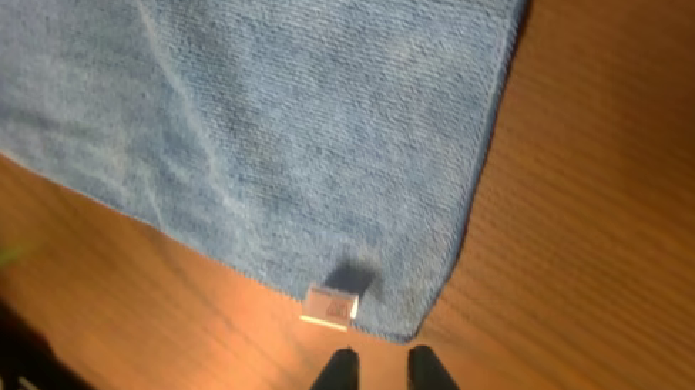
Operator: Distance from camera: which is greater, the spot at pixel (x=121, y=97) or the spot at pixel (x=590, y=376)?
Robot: That's the spot at pixel (x=121, y=97).
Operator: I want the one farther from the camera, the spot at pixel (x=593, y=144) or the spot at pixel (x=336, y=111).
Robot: The spot at pixel (x=336, y=111), I'd say.
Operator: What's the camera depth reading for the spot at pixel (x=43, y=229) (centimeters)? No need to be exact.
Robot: Maybe 30 cm.
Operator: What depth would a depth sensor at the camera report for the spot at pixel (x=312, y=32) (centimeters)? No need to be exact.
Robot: Close to 19 cm.
